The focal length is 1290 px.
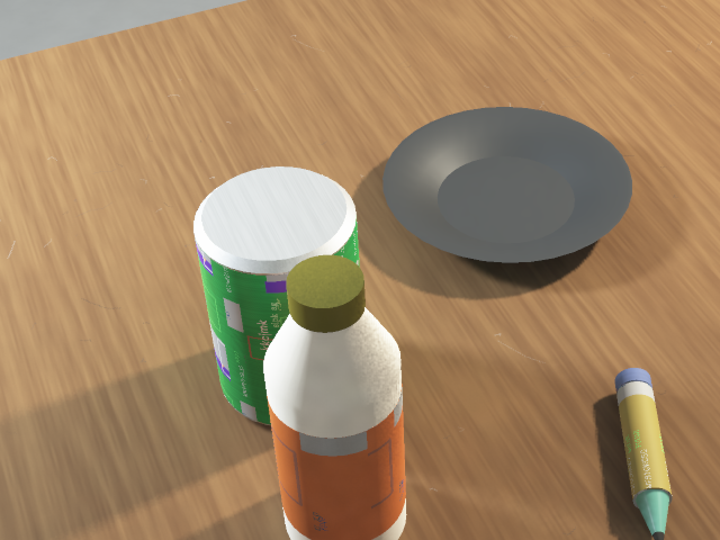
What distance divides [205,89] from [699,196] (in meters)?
0.326

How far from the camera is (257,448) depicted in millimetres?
624

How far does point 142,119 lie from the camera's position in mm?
829

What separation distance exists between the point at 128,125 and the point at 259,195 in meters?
0.261

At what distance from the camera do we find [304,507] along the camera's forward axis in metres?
0.551

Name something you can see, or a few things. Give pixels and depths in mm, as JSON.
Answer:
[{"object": "bottle", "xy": [336, 408], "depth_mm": 502}, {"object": "plate", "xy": [507, 185], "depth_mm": 757}, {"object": "marker", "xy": [644, 448], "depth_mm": 591}]

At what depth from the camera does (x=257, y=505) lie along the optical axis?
0.598m

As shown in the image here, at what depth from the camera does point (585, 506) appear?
0.589 metres

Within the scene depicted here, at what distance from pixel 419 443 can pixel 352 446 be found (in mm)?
109

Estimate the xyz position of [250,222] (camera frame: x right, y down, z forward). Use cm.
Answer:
(-4.9, -2.1, 57.8)

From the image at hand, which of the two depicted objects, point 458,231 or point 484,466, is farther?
point 458,231

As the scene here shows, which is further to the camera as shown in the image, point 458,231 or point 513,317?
point 458,231

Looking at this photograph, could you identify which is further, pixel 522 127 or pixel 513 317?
pixel 522 127

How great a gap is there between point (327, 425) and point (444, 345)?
0.564 feet

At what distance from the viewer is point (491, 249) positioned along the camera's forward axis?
2.311ft

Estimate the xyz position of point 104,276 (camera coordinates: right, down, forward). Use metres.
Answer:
(-0.143, 0.003, 0.720)

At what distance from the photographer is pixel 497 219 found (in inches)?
28.89

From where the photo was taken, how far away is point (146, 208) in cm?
76.2
